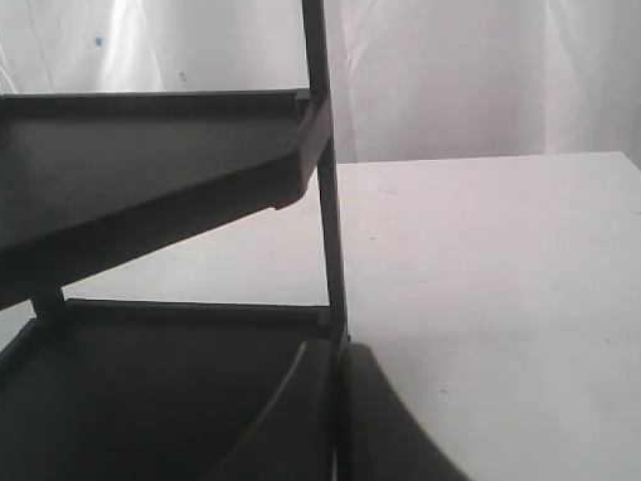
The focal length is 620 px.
Q1. How far to the side of the end effector does the rack at column 125, row 161 lie (m)? Just the number. Count right as positive.
A1. -0.089

Q2. What vertical offset, in the gripper frame, lies between the rack at column 125, row 161 and the gripper's approach axis (m)? Just the number. Use signs: + is down.
A2. -0.003

Q3. Determine if the end effector, advanced 0.11 meters along its pointing direction, would still be short of the rack at column 125, row 161. Return a boolean.
A3. true

